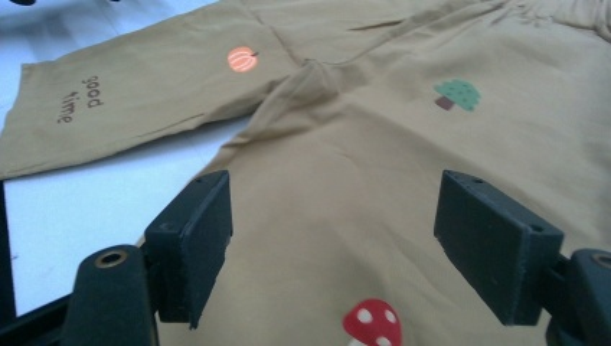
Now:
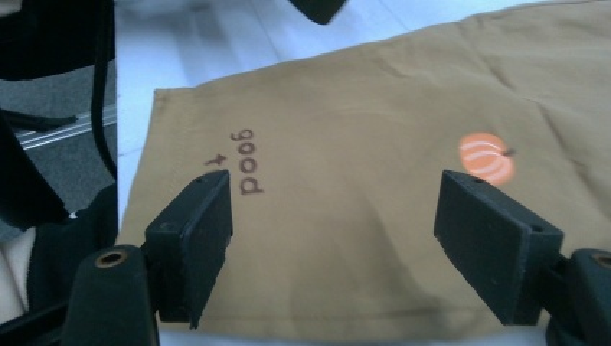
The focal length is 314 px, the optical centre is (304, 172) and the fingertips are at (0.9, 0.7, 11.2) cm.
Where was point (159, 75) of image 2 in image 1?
[22, 59]
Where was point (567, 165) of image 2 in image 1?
[283, 52]
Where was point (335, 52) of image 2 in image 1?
[154, 24]
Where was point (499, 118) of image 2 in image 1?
[248, 37]
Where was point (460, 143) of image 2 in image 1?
[228, 55]
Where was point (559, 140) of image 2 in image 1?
[281, 41]
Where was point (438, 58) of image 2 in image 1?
[223, 16]
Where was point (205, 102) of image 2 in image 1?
[62, 67]
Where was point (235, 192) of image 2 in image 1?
[84, 107]
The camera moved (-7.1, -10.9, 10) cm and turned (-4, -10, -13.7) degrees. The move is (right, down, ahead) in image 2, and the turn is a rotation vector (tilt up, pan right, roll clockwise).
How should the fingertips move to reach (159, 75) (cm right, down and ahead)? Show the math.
In image 1: (22, 59)
Lens distortion: small
Corrected for the turn = (22, 59) rotated by (4, 10, 13.7) degrees = (133, -4)
Parallax in y = -4 - 75 = -79 px
Pixels from centre = -4 - 172 = -176 px
Depth = (focal length × move down - pixels from centre × move ahead) / parallax = (314 × (-10.9) - (-176) × 10) / (-79) = (-3422.6 - (-1760)) / (-79) = -1662.6 / (-79) = 21.0 cm
Right of the camera = (x - centre x) × depth / focal length = (159 - 304) × 21.0 / 314 = -9.7 cm
Down from the camera = (y - centre y) × depth / focal length = (75 - 172) × 21.0 / 314 = -6.5 cm
From the fingertips = (right, down, depth) - fingertips = (-9.7, -6.5, 21.0) - (0.9, 0.7, 11.2) = (-10.6, -7.2, 9.8) cm
If I closed now, would that point be between the fingertips? no
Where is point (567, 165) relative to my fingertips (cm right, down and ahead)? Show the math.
In image 1: (283, 52)
Lens distortion: small
Corrected for the turn = (283, 52) rotated by (4, 10, 13.7) degrees = (371, 30)
Parallax in x = 371 - 567 = -196 px
Pixels from centre = 371 - 304 = 67 px
Depth = (focal length × move right - pixels from centre × move ahead) / parallax = (314 × (-7.1) - 67 × 10) / (-196) = (-2229.4 - 670) / (-196) = -2899.4 / (-196) = 14.8 cm
Right of the camera = (x - centre x) × depth / focal length = (567 - 304) × 14.8 / 314 = 12.4 cm
Down from the camera = (y - centre y) × depth / focal length = (165 - 172) × 14.8 / 314 = -0.3 cm
From the fingertips = (right, down, depth) - fingertips = (12.4, -0.3, 14.8) - (0.9, 0.7, 11.2) = (11.5, -1.0, 3.6) cm
If I closed now, would that point be between the fingertips? no
